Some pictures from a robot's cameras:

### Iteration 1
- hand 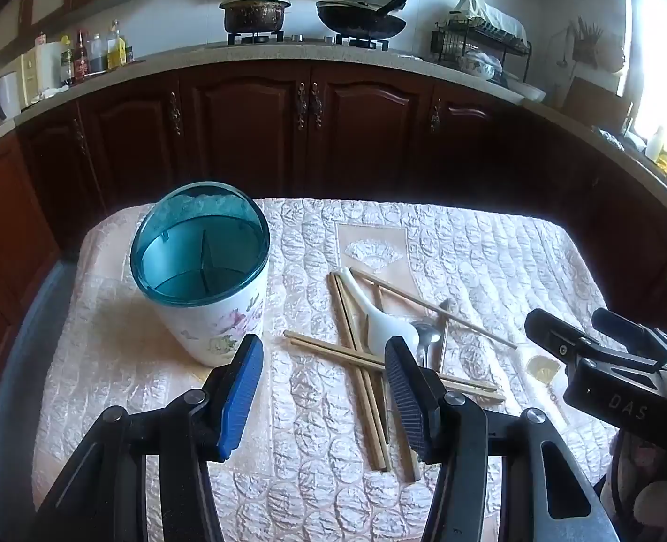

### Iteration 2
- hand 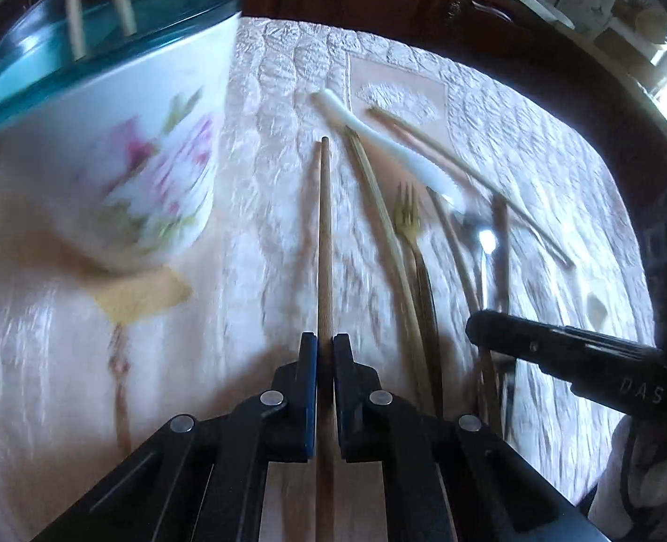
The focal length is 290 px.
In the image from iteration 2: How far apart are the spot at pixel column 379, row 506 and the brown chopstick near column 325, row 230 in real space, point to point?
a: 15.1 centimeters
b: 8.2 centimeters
a: 15.1 centimeters

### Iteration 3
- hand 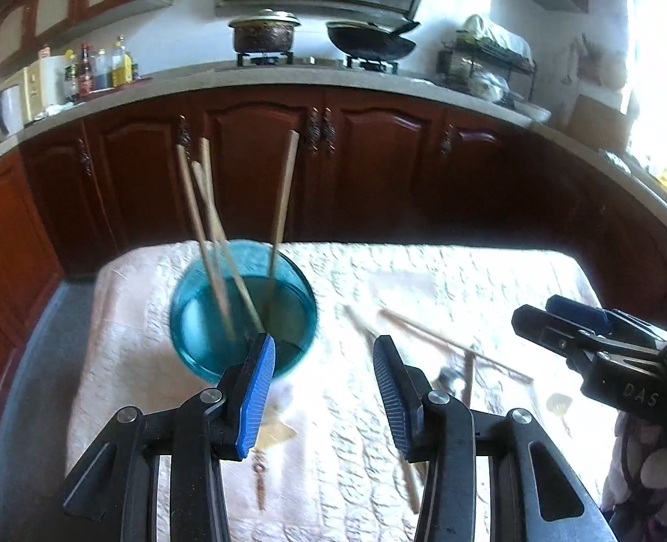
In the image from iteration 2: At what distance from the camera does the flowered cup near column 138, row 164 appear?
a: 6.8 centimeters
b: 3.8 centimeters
a: 6.8 centimeters

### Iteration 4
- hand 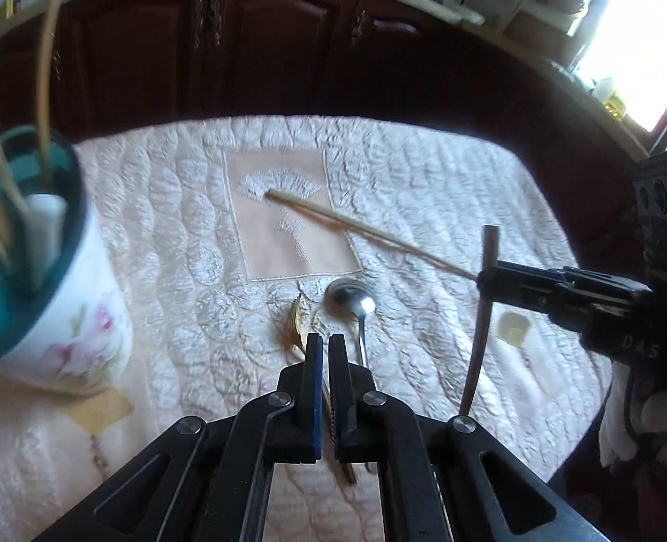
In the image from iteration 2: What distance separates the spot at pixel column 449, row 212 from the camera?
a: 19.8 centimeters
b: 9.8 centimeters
a: 19.8 centimeters
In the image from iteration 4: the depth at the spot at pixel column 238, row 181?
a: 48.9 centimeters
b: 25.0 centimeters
b: 25.0 centimeters
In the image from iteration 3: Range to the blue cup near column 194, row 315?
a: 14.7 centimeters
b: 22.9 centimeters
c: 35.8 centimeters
b: 22.9 centimeters
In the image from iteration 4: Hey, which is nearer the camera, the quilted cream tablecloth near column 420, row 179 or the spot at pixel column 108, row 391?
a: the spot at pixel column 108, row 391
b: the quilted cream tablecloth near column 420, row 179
a: the spot at pixel column 108, row 391
